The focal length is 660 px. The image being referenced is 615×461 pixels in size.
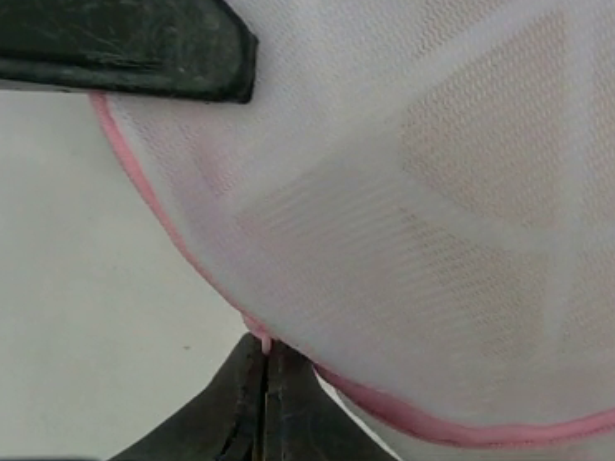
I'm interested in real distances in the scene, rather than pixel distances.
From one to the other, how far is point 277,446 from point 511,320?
0.07 metres

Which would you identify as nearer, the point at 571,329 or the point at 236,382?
the point at 236,382

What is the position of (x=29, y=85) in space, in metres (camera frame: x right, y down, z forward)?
(-0.047, -0.025, 0.111)

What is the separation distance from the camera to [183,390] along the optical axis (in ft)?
0.83

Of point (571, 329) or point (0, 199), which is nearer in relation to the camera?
point (571, 329)

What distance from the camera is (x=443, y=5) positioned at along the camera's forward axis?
0.12 m

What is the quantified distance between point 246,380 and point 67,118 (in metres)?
0.21

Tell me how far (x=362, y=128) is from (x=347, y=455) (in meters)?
0.06

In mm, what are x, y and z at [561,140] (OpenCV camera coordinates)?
(49, -17, 127)

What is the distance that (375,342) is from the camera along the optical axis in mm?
135

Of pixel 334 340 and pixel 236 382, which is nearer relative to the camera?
pixel 236 382

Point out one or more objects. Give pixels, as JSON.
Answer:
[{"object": "mesh disc", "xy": [557, 158]}]

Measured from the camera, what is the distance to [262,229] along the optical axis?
12.7cm

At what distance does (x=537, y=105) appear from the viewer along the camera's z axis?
12.6 cm

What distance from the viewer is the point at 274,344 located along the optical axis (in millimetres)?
130

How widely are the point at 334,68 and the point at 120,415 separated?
0.652 ft

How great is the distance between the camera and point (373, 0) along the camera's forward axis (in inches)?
4.63

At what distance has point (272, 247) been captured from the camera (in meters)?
0.13
